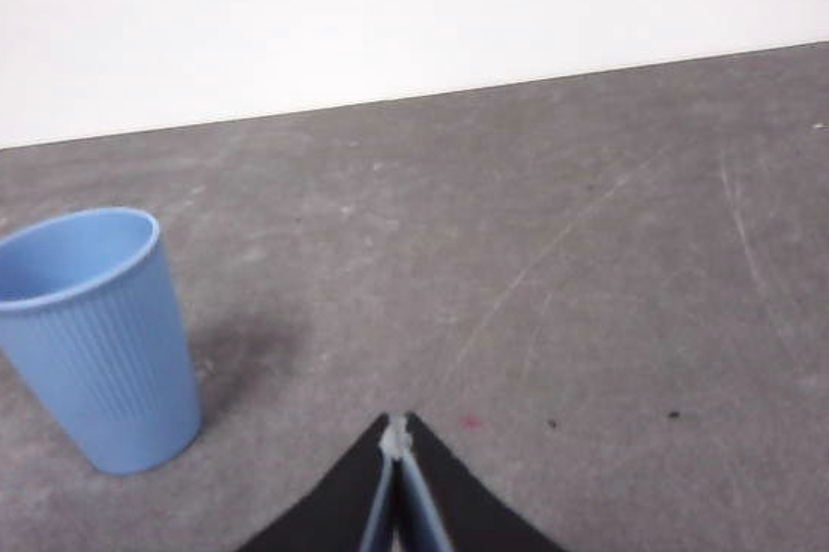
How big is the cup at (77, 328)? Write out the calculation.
True size ≈ 12.2 cm
Edge pixels: (49, 219), (115, 474)
Size in the image = √((115 - 49)² + (474 - 219)²) = 263 px
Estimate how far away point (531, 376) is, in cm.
33.2
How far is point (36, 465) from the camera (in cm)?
33.4
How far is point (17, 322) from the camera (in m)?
0.253
